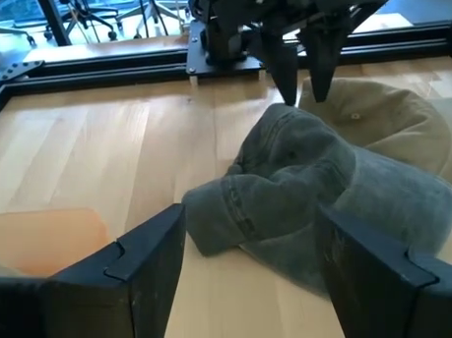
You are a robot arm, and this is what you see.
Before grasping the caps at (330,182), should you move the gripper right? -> Yep.
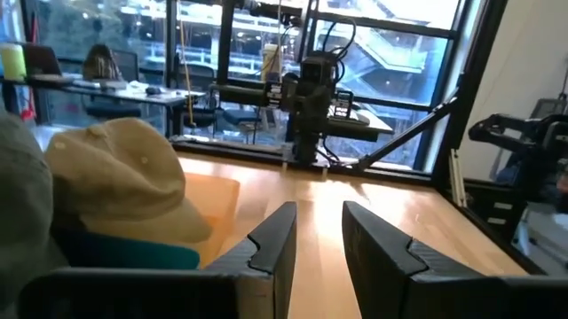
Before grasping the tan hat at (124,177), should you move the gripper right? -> Nope.
